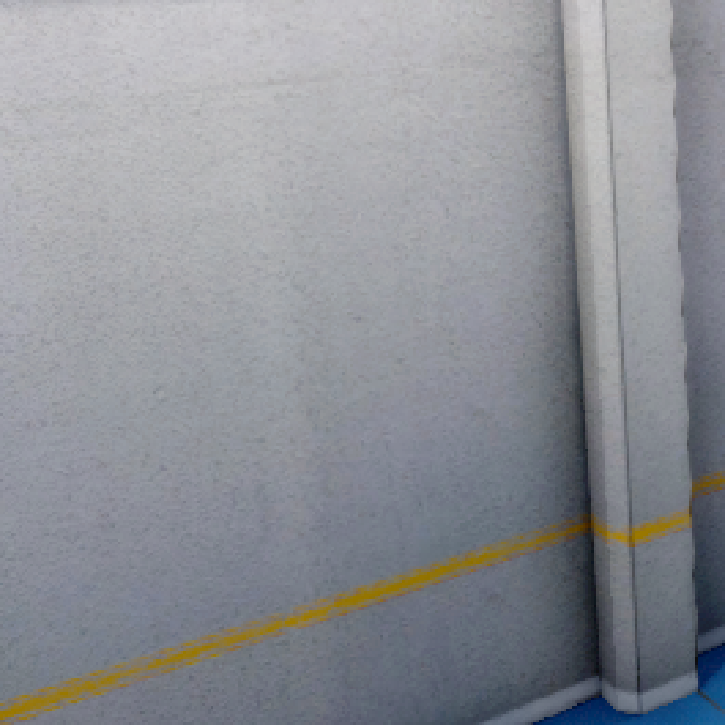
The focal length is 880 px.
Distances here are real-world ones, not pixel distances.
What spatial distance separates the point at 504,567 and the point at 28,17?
3.53m

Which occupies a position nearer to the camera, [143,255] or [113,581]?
[143,255]

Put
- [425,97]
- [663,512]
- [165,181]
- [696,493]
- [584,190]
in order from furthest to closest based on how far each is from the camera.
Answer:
[696,493]
[663,512]
[584,190]
[425,97]
[165,181]

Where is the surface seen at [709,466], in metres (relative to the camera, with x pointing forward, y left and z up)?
(5.23, -2.02, -0.57)

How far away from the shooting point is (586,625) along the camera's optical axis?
516cm

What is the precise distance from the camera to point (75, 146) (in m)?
3.50

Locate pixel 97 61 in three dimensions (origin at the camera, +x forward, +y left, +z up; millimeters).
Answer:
(3431, 1084, 1233)

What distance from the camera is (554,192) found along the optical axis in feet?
14.4

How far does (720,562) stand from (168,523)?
3.31 meters

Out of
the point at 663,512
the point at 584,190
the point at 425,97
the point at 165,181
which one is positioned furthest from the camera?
the point at 663,512

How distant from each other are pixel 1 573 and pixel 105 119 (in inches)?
76.1

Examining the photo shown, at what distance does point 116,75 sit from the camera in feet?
11.4

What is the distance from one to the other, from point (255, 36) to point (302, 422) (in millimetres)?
1774

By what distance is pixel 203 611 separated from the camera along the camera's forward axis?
14.0 ft

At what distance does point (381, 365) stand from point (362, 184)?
34.6 inches

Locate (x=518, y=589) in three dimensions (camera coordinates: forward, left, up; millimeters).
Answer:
(4921, -831, -1159)

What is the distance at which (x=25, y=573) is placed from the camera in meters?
3.91

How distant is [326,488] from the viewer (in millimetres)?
4336

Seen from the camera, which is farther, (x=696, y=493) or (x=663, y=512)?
(x=696, y=493)

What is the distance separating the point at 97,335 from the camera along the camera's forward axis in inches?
147

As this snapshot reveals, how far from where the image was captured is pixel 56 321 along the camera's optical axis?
3665mm

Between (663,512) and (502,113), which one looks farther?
(663,512)

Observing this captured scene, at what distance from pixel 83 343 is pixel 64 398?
0.79 feet
